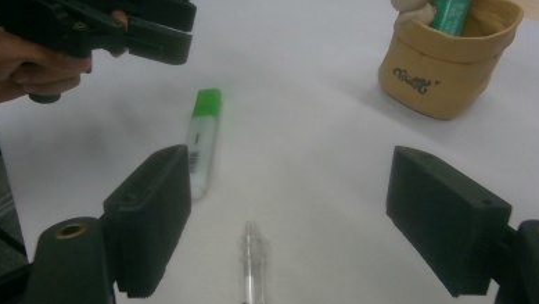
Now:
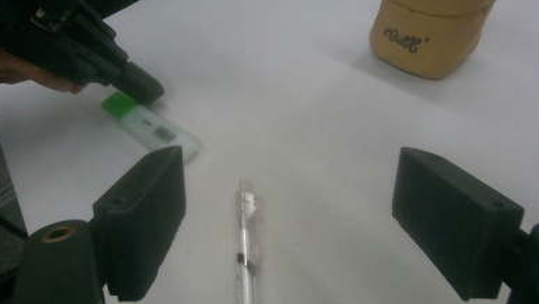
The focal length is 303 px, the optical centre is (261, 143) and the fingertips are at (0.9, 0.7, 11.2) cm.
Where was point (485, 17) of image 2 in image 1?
[495, 63]
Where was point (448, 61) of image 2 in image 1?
[457, 104]
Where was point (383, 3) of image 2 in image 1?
[392, 43]
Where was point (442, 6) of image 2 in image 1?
[453, 52]
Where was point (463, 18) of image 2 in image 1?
[473, 65]
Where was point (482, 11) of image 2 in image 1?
[493, 58]
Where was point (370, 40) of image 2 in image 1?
[379, 76]
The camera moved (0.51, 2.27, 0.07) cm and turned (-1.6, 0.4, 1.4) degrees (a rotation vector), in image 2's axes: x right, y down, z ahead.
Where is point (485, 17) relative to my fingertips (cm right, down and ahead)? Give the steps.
Same point in image 1: (495, 63)
Lens distortion: small
Corrected for the turn = (495, 63) rotated by (1.6, -0.4, -1.4) degrees = (491, 49)
Disparity in y = 49 - 17 = 32 px
Pixels from centre = 49 - 143 = -94 px
Depth = (focal length · move down - pixels from centre · move ahead) / disparity = (303 · 2.27 - (-94) · 0.07) / 32 = (687.81 - (-6.58)) / 32 = 694.39 / 32 = 21.7 cm
Right of the camera ≈ 16.3 cm
Down from the camera ≈ -9.1 cm
From the fingertips = (right, down, depth) - fingertips = (16.3, -9.1, 21.7) - (0.9, 0.7, 11.2) = (15.4, -9.8, 10.5) cm
Between the fingers? no
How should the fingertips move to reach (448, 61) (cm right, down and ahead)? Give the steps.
Same point in image 1: (457, 104)
Lens distortion: small
Corrected for the turn = (457, 104) rotated by (1.6, -0.4, -1.4) degrees = (454, 91)
Disparity in y = 91 - 61 = 30 px
Pixels from centre = 91 - 143 = -52 px
Depth = (focal length · move down - pixels from centre · move ahead) / disparity = (303 · 2.27 - (-52) · 0.07) / 30 = (687.81 - (-3.64)) / 30 = 691.45 / 30 = 23.0 cm
Right of the camera ≈ 14.3 cm
Down from the camera ≈ -6.3 cm
From the fingertips = (right, down, depth) - fingertips = (14.3, -6.3, 23.0) - (0.9, 0.7, 11.2) = (13.4, -7.0, 11.8) cm
Between the fingers? no
